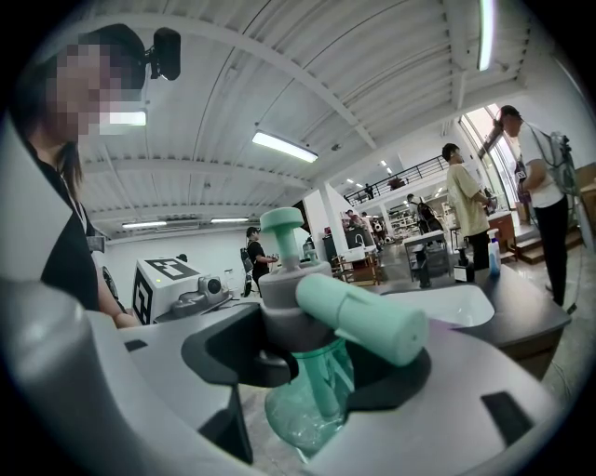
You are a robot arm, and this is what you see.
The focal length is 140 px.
Which is farther out, the spot at pixel <184, 242> or the spot at pixel <203, 147>?
Options: the spot at pixel <184, 242> | the spot at pixel <203, 147>
the spot at pixel <184, 242>
Find the depth of the spot at pixel <397, 144>.
Options: 7.3 feet | 49.8 feet | 13.8 feet | 26.3 feet
7.3 feet
Would you say the spot at pixel <217, 242> or the spot at pixel <351, 233> is farther from the camera?
Options: the spot at pixel <217, 242> | the spot at pixel <351, 233>
the spot at pixel <217, 242>
Is the spot at pixel <315, 220> nearer the camera than the spot at pixel <324, 141> is?
Options: No | Yes
No
If I drew a straight line from the spot at pixel <203, 147> to the spot at pixel <397, 144>, how long would it be?
Options: 11.5 feet | 6.0 feet | 3.2 feet
11.5 feet
